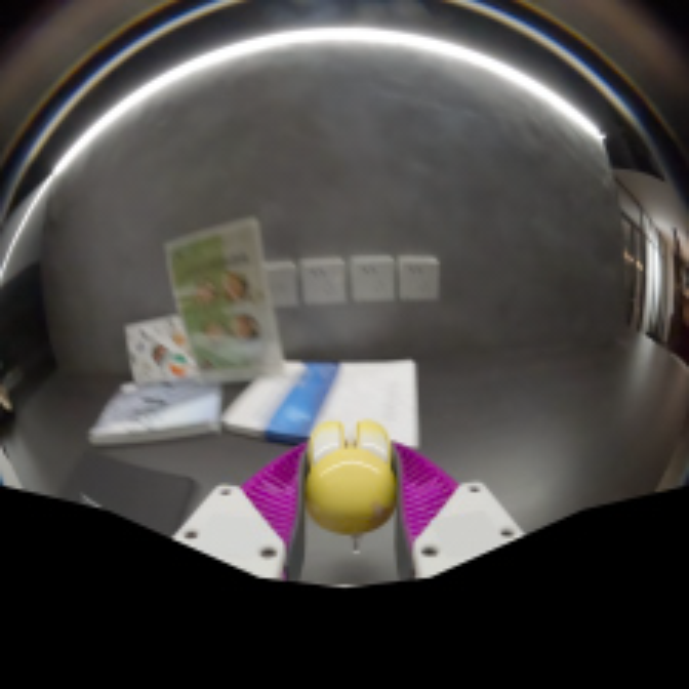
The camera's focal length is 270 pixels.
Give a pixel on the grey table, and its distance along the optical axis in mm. 539,416, 372 millimetres
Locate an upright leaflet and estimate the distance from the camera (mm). 219,296, 479 millimetres
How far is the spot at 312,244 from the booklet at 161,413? Straight line: 456 millimetres.
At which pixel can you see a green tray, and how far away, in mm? I can't answer that: there isn't a green tray in the photo.
